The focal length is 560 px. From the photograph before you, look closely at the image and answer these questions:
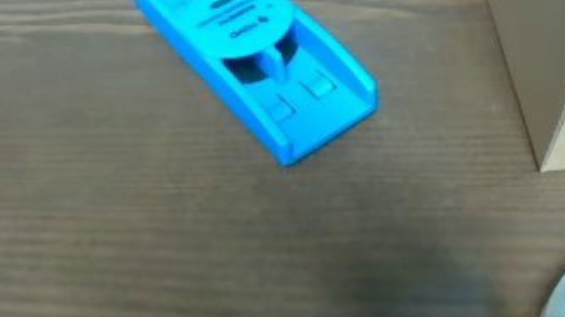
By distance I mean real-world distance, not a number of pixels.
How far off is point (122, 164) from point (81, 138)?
0.093 feet

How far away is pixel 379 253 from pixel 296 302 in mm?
37

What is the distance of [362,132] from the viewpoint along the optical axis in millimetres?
245

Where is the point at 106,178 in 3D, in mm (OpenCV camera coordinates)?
(-77, 9, 251)

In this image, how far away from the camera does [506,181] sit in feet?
0.719

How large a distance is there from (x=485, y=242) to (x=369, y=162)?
5.9 cm

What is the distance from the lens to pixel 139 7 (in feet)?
0.972

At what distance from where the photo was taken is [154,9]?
0.925 feet

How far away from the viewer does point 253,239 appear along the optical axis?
221mm

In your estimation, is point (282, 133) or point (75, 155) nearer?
point (282, 133)

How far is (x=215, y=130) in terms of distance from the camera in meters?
0.259

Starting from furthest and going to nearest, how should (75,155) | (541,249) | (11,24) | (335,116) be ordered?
(11,24)
(75,155)
(335,116)
(541,249)

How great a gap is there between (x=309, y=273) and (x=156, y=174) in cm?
8.5

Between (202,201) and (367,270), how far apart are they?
0.076 metres

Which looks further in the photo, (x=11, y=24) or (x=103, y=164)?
(x=11, y=24)

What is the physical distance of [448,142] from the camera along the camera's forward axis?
235 millimetres

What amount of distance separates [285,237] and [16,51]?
0.635 feet

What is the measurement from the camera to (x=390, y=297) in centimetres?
19.8

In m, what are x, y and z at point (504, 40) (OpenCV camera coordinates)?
(0.105, -0.056, 0.257)

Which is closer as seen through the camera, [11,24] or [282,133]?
[282,133]

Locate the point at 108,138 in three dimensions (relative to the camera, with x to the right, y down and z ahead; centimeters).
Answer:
(-8.0, -0.9, 26.5)

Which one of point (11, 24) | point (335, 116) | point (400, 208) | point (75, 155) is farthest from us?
point (11, 24)

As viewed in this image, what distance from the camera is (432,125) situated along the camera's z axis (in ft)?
0.795
